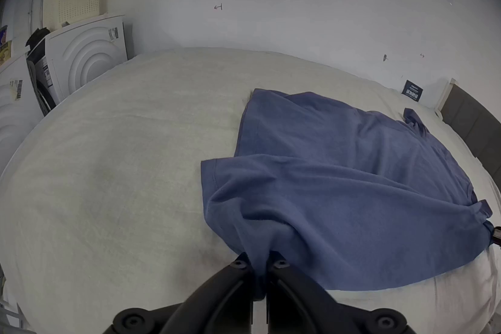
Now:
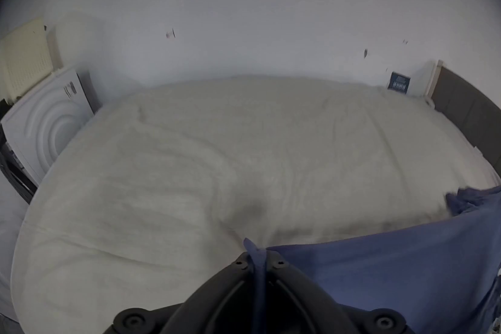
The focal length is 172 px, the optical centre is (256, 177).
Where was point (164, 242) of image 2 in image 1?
[198, 113]
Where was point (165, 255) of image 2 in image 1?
[197, 119]
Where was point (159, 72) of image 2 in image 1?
[199, 37]
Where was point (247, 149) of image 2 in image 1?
[277, 83]
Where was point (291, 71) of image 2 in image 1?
[316, 59]
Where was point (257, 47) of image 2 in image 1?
[290, 33]
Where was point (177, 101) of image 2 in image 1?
[216, 55]
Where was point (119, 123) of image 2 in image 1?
[159, 61]
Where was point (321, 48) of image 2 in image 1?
[345, 45]
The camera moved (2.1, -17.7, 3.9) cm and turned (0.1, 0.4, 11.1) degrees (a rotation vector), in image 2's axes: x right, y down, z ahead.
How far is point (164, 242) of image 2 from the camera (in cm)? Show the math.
Match in image 1: (198, 113)
Lens distortion: too large to triangulate
Depth ≈ 21.5 cm
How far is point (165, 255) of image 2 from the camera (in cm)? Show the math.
Match in image 1: (197, 119)
Lens distortion: too large to triangulate
Depth ≈ 20.3 cm
